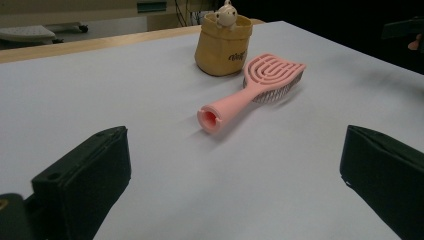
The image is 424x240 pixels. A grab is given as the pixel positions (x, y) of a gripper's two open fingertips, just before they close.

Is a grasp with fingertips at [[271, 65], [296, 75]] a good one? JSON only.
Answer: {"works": false, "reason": "slips"}

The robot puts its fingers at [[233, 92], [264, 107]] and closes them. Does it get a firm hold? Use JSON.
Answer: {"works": true}

